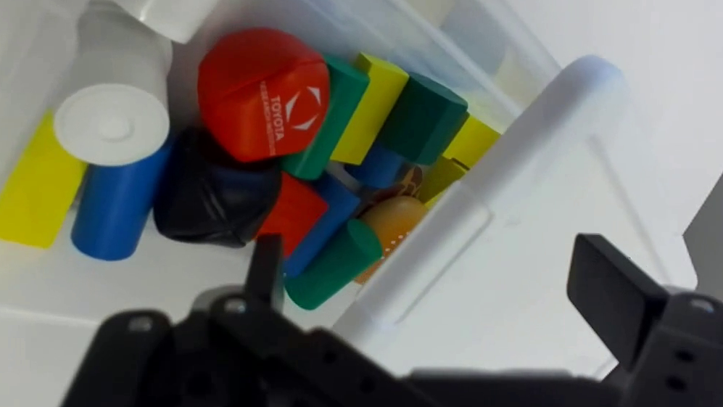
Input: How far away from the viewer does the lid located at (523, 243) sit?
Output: approximately 9.6 inches
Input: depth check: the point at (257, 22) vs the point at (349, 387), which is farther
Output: the point at (257, 22)
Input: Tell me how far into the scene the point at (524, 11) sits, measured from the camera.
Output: approximately 13.6 inches
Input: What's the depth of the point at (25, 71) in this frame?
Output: approximately 8.0 inches
